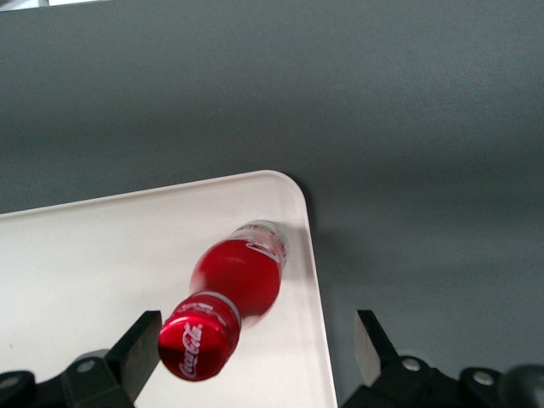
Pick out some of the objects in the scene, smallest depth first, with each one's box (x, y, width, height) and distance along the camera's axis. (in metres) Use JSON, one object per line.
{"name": "red coca-cola bottle", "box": [158, 220, 128, 161], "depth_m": 0.159}
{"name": "white tray", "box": [0, 171, 337, 237], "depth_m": 0.308}

